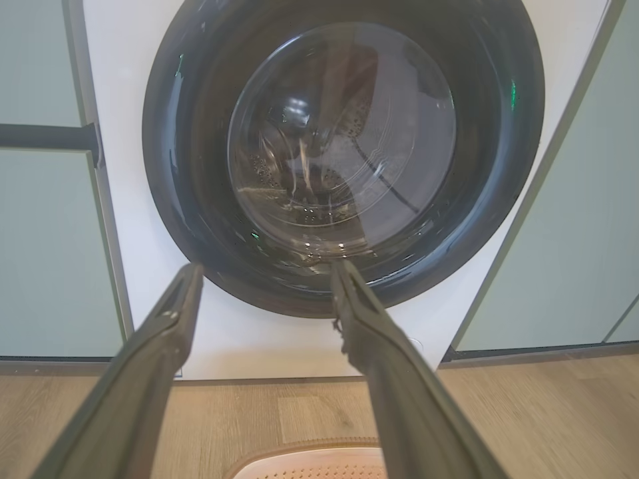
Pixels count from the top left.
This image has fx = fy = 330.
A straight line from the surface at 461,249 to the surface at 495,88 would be 8.5 in long.
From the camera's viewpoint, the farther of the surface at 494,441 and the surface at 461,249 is the surface at 494,441.
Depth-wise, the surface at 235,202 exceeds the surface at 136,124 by 3.2 in.
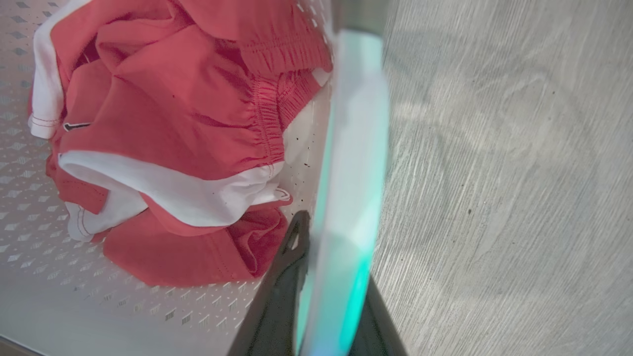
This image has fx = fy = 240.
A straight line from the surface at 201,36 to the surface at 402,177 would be 7.0 in long.
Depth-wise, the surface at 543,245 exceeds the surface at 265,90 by 1.5 in.
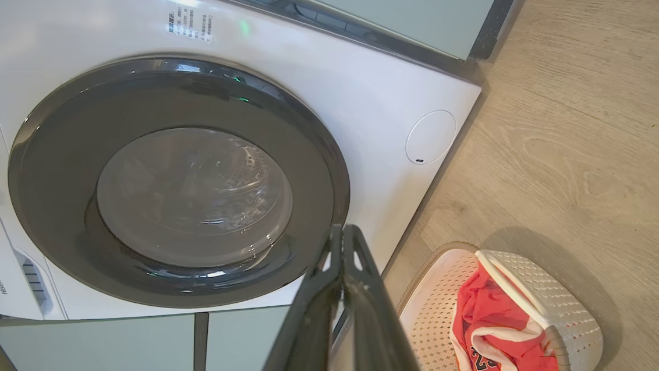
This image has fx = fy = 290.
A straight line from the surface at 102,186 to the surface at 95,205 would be 1.4 in long.
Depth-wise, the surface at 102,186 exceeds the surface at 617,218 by 3.7 in.
